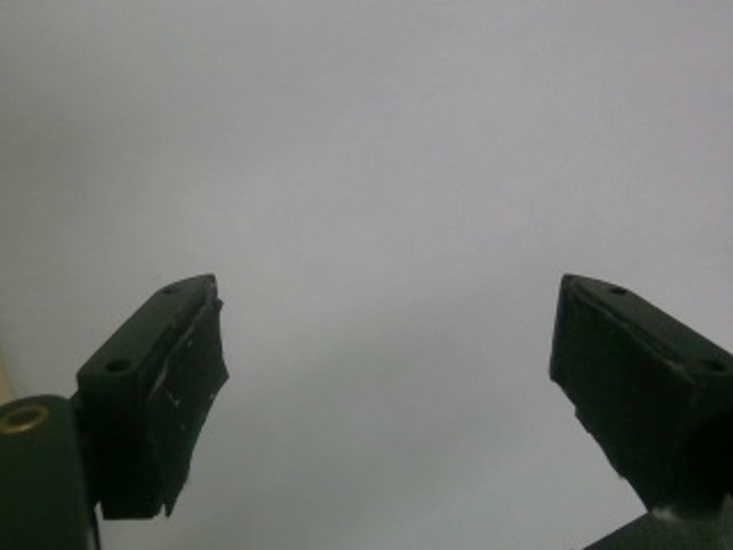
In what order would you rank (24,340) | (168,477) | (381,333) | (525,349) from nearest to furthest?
1. (168,477)
2. (24,340)
3. (381,333)
4. (525,349)

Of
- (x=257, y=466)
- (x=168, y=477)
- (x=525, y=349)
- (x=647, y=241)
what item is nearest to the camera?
(x=168, y=477)

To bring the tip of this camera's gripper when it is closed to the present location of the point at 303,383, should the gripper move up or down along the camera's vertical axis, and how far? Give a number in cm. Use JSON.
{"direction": "down", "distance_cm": 4.6}

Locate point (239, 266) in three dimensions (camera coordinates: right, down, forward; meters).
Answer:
(-0.061, -0.004, 0.236)

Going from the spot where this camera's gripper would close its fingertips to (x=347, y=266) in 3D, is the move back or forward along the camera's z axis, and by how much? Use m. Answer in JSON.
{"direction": "forward", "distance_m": 0.139}

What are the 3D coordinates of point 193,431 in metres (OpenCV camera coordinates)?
(-0.030, 0.027, 0.085)

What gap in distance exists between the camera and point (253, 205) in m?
0.240

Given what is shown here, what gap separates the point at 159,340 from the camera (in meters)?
0.074

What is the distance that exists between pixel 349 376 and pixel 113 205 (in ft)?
0.455

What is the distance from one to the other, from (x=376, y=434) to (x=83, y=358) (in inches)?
5.65

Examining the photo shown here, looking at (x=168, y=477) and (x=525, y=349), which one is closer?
(x=168, y=477)

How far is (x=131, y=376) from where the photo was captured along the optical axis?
66 millimetres

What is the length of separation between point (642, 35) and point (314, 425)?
1.009 ft

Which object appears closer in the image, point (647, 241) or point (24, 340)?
point (24, 340)

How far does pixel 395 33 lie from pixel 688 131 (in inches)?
7.92

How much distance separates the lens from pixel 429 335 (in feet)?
0.868

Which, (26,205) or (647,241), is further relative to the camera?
(647,241)

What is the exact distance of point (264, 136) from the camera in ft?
0.798

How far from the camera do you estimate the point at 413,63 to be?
270 millimetres

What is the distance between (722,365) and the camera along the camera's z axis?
0.068 metres

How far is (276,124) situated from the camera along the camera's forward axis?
24.5cm

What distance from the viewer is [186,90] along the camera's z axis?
9.16 inches

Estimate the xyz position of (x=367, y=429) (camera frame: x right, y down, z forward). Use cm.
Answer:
(0.0, 7.8, 25.2)

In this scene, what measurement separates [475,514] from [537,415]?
0.207 ft

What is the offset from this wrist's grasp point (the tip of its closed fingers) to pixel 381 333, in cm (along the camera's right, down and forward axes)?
(0.5, 2.2, 14.3)

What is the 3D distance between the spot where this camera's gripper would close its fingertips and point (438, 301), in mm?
158

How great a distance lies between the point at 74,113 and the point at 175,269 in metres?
0.084
